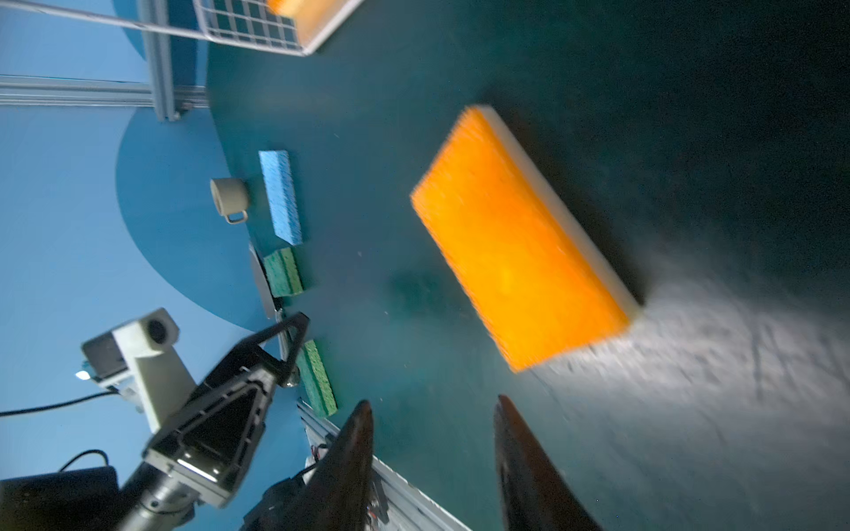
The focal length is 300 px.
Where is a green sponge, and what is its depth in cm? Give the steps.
Location: (281, 271)
Opposite edges: (275, 251), (288, 295)
Size in the image = √((288 − 275)² + (295 − 251)²) = 46 px
Actual size ≈ 7.0 cm
Depth = focal length × actual size ÷ size in the image = 300 × 7.0 ÷ 46 = 45.7 cm
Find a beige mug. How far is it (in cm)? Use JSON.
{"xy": [228, 190], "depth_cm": 56.1}
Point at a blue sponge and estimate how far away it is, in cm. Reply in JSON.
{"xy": [272, 159], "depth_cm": 40.3}
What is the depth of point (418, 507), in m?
0.35
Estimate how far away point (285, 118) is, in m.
0.37
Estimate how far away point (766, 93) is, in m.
0.09
